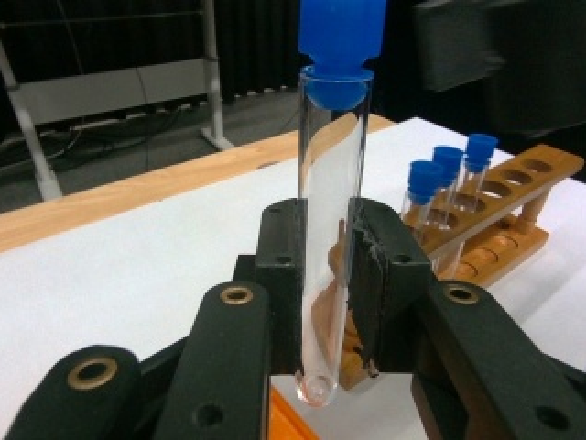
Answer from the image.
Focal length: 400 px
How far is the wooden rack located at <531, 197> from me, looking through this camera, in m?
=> Roughly 0.273 m from the viewpoint.
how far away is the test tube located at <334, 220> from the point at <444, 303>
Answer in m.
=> Estimated: 0.025 m.
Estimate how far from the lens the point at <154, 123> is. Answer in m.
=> 2.127 m.
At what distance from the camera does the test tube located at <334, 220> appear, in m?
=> 0.078 m, roughly.
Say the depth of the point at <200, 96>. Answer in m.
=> Close to 2.268 m.
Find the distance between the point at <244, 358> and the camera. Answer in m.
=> 0.057 m or so.
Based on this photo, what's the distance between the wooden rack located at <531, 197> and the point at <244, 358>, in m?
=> roughly 0.277 m
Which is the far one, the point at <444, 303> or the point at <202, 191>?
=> The point at <202, 191>, by depth.
